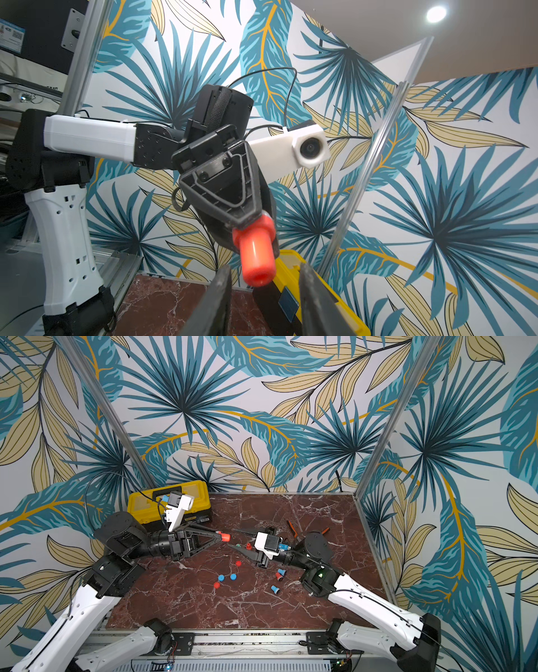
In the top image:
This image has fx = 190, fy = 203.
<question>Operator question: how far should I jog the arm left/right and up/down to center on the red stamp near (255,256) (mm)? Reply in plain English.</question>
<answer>In the wrist camera view, aligning the jaws with the red stamp near (255,256) takes a move of 5 mm left and 5 mm up.</answer>
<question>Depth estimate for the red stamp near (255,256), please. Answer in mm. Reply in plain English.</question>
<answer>Seen from the camera, the red stamp near (255,256) lies at a depth of 98 mm.</answer>
